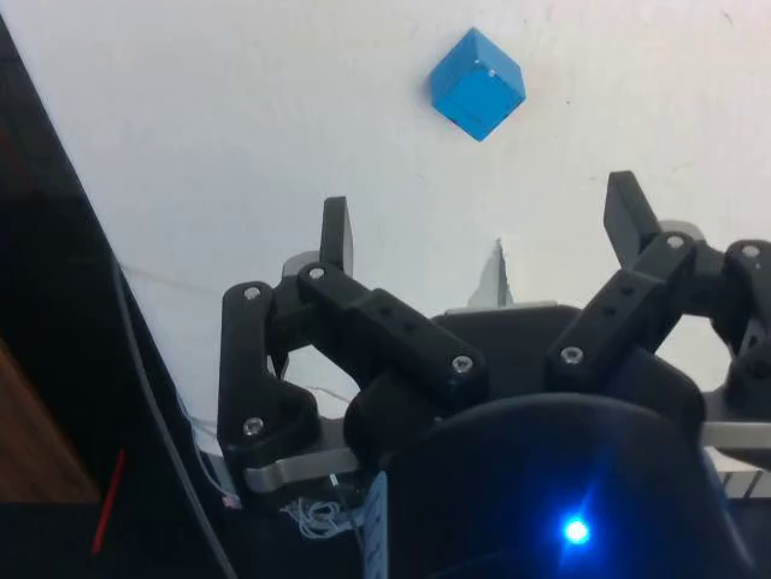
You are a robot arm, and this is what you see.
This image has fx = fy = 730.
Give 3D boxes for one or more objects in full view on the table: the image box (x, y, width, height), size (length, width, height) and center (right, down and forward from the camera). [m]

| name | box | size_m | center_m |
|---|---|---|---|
| blue cube | [430, 29, 95, 112] | [0.051, 0.051, 0.054] | [0.067, -0.156, 0.549] |

